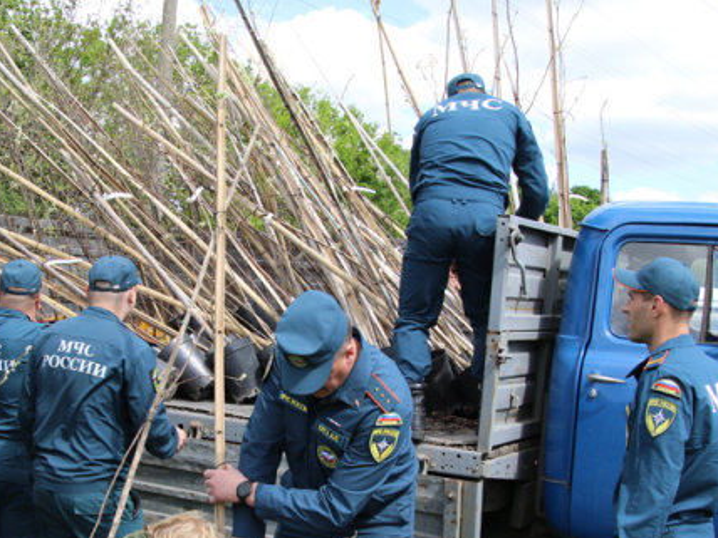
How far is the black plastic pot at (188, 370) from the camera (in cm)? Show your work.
Edge pixels: (172, 341), (206, 398)
Actual size ~ 33.5 cm
Size in the image = sqrt((206 - 172)**2 + (398 - 341)**2) = 66 px
Focal length ~ 940 px
Distance from the camera = focal length * actual size / size in the image = 940 * 33.5 / 66 = 477.1 cm
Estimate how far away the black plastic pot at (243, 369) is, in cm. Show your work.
Edge pixels: (239, 336), (239, 403)
Actual size ~ 32.9 cm
Size in the image = 403 - 336 = 67 px
Distance from the camera = focal length * actual size / size in the image = 940 * 32.9 / 67 = 461.6 cm
